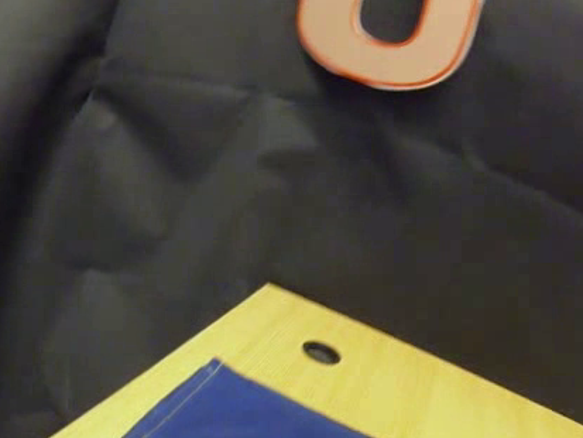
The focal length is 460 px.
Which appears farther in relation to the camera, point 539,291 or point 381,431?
point 539,291

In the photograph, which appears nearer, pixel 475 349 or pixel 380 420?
pixel 380 420

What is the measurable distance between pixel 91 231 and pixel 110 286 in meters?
0.129

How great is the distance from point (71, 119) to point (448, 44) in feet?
2.066

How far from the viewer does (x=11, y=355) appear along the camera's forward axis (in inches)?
27.43

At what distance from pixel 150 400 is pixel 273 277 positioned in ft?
1.397

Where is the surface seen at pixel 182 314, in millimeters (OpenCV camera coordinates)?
(-212, 210, 844)

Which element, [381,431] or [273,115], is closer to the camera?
[381,431]

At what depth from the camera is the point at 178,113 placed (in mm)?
751

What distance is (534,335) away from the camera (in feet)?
2.290

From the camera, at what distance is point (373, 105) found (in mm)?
672

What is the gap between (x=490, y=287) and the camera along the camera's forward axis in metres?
0.699

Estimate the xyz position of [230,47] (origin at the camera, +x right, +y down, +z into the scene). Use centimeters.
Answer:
(-8.1, -32.8, 70.2)

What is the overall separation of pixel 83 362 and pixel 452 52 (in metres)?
0.913

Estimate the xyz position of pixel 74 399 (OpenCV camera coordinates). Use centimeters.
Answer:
(-44.7, 41.5, 78.5)

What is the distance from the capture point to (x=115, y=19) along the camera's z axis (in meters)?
0.717

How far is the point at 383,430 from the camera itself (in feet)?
1.488

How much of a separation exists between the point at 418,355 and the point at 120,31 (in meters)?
0.811

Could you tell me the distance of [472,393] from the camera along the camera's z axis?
0.622 metres

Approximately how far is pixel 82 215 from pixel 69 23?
0.407 metres

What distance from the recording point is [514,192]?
653mm
